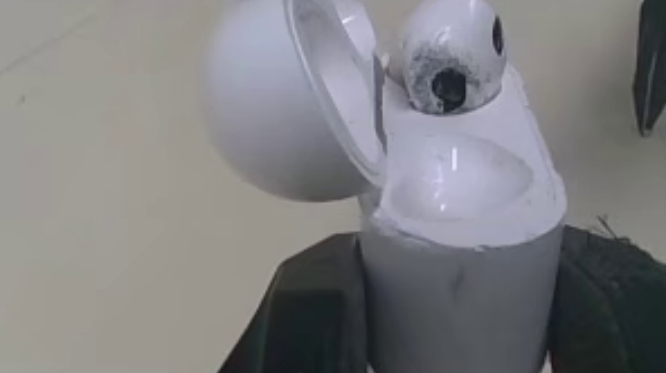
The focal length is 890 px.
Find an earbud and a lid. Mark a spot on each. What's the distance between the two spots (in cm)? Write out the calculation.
Earbud: pixel (453, 57), depth ~ 9.2 cm
Lid: pixel (298, 126), depth ~ 8.1 cm
Difference across the image ~ 1.7 cm
Depth difference = 9.2 - 8.1 = 1.1 cm
Total distance = sqrt(difference across the image**2 + depth difference**2) = sqrt(1.7**2 + 1.1**2) = 2.0 cm
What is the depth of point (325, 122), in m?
0.080
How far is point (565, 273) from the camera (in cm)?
8.5
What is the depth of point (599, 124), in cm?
30.1
